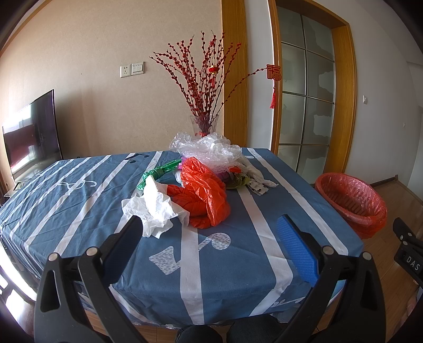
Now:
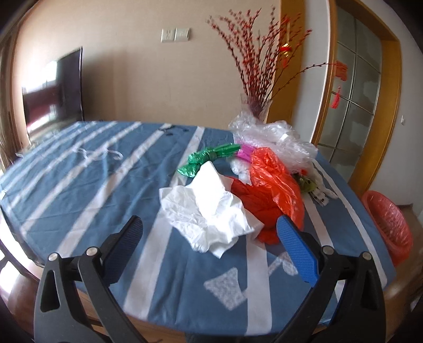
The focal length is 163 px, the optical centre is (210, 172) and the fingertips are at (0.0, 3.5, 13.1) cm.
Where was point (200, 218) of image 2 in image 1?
[149, 216]
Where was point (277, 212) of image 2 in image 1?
[202, 203]
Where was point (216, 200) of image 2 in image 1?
[154, 200]
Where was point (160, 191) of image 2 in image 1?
[122, 202]
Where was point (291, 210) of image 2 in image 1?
[207, 198]
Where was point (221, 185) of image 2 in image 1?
[156, 189]
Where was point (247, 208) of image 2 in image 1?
[177, 203]
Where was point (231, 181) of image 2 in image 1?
[166, 186]
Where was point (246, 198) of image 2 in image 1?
[178, 196]
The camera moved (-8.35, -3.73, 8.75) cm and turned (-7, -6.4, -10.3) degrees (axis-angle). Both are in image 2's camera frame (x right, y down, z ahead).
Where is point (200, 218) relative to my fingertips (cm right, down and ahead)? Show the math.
In image 1: (149, 216)
Lens distortion: too large to triangulate
Estimated depth ≈ 22.7 cm
Right of the camera = (x − centre x) × depth / focal length = (200 − 210) × 22.7 / 163 = -1.4 cm
Down from the camera = (y − centre y) × depth / focal length = (218 − 172) × 22.7 / 163 = 6.4 cm
From the fingertips = (right, down, depth) − fingertips = (-1.4, 6.4, 22.7) − (0.0, 3.5, 13.1) = (-1.4, 2.9, 9.6) cm
Would closing now pinch that exact spot? no
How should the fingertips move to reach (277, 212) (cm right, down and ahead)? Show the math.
In image 1: (202, 203)
Lens distortion: too large to triangulate
Estimated depth ≈ 21.1 cm
Right of the camera ≈ 9.4 cm
Down from the camera ≈ 5.7 cm
From the fingertips = (right, down, depth) − fingertips = (9.4, 5.7, 21.1) − (0.0, 3.5, 13.1) = (9.4, 2.2, 8.0) cm
Would closing now pinch that exact spot? no
